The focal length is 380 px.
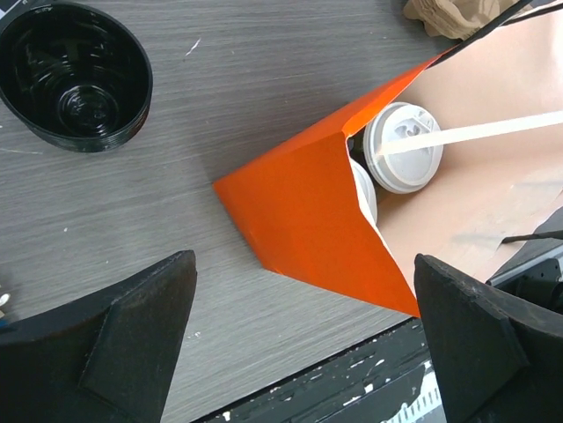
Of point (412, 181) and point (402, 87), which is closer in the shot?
point (402, 87)

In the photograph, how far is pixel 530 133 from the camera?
0.298 meters

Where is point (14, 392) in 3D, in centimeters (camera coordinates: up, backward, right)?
(-2.8, -6.2, -4.2)

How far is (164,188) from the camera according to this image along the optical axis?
0.391 meters

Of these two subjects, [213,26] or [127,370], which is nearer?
[127,370]

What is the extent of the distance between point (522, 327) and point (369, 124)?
302 mm

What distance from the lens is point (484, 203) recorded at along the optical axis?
0.268 m

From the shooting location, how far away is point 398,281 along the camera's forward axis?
189mm

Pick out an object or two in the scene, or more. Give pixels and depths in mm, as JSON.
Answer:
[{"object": "long white wrapped straw", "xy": [536, 120], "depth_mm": 287}, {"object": "upright orange paper bag", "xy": [307, 211], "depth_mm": 240}, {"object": "black lidless cup", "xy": [70, 76], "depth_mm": 315}]

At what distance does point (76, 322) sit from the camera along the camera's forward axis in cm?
8.2

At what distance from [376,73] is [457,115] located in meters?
0.172

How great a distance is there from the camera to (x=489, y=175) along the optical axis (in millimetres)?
313

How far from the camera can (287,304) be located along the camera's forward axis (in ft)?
1.420

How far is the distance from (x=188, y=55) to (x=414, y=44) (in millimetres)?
315

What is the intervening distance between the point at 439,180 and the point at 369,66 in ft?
0.660

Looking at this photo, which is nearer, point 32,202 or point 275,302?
point 32,202

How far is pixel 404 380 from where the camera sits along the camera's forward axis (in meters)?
0.484

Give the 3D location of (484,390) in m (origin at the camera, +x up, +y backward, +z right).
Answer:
(-0.043, -0.087, 0.049)
